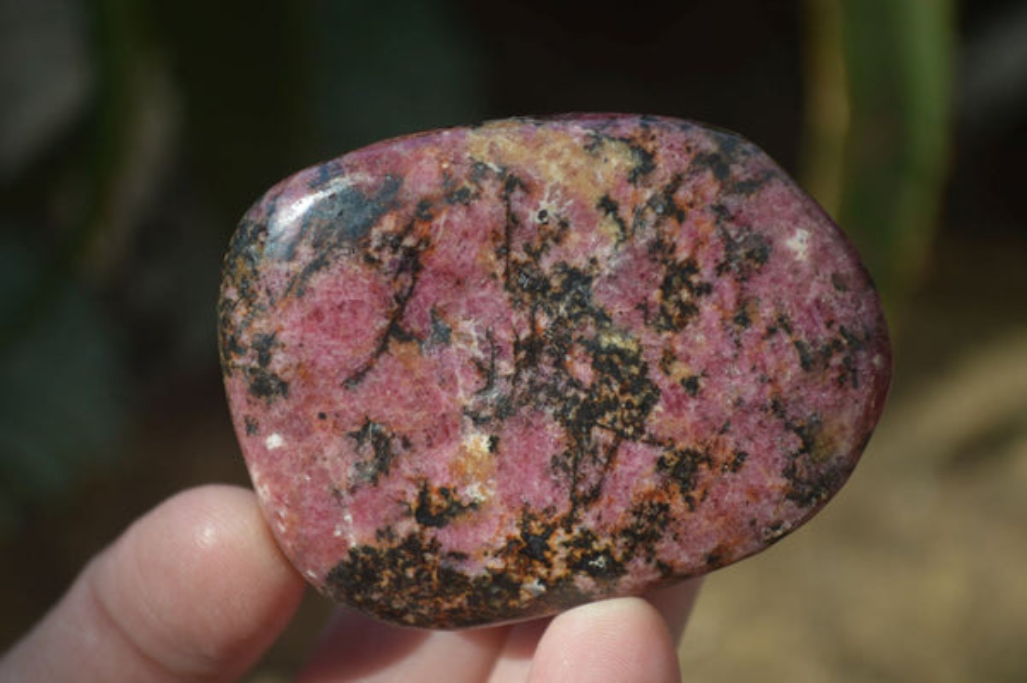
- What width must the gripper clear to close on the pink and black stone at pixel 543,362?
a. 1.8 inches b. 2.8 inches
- b
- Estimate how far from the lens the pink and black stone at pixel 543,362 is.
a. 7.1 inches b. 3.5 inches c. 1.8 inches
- a
